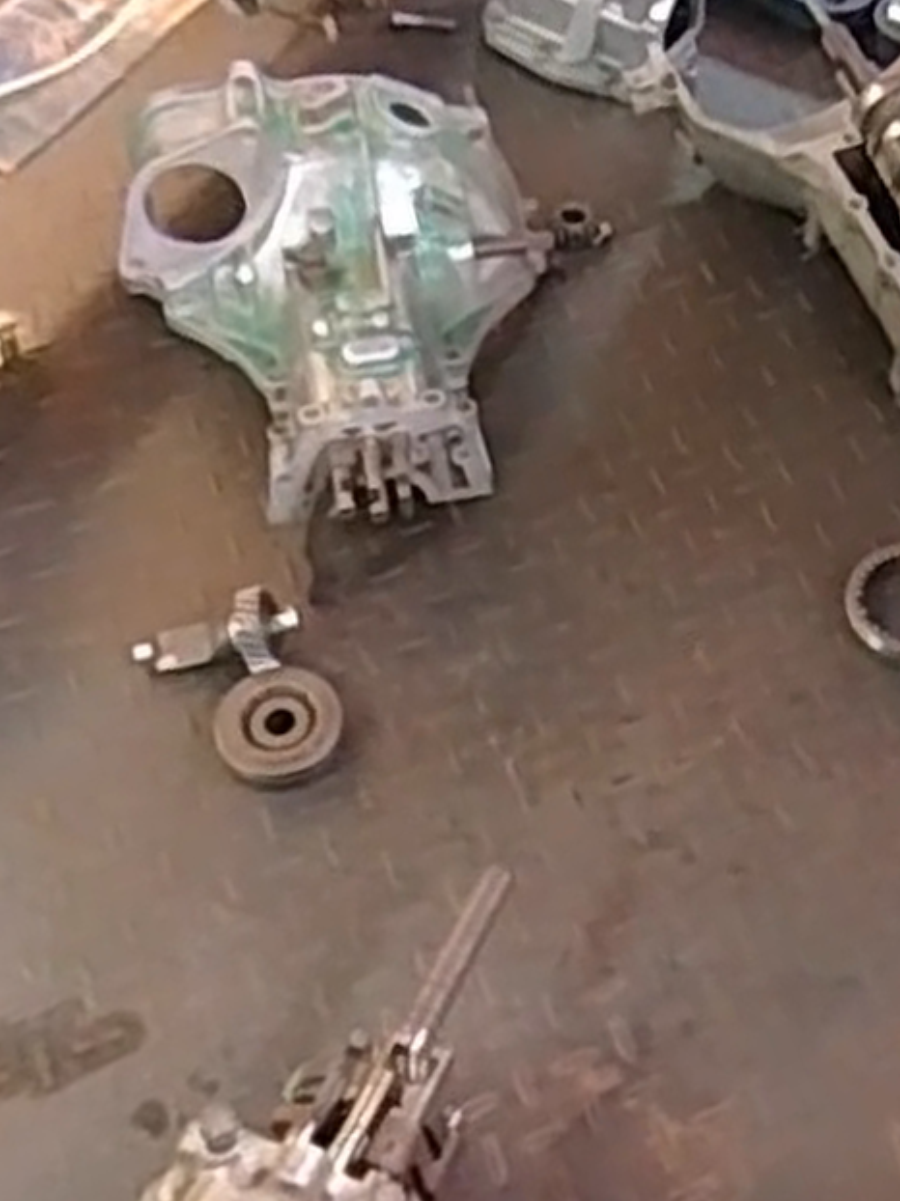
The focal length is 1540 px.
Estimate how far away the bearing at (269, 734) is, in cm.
90.6
